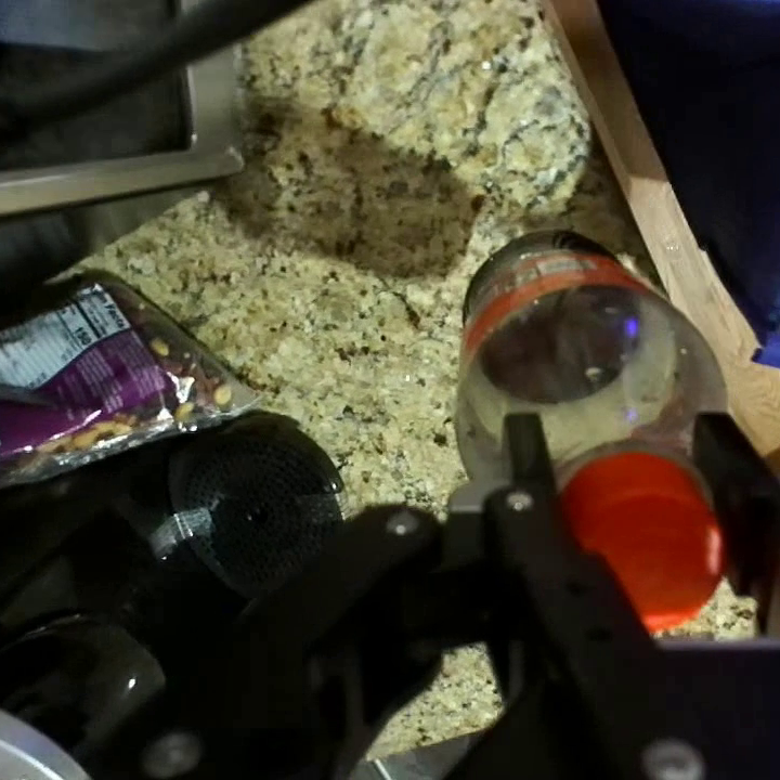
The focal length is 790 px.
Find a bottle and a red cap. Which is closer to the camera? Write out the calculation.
Bottle: at (584, 353), depth ≈ 19.1 cm
Red cap: at (636, 510), depth ≈ 13.5 cm
Comparison: 13.5 < 19.1
Closer: red cap
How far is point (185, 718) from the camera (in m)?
0.083
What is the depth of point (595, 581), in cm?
9.9
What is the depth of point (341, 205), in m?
0.485
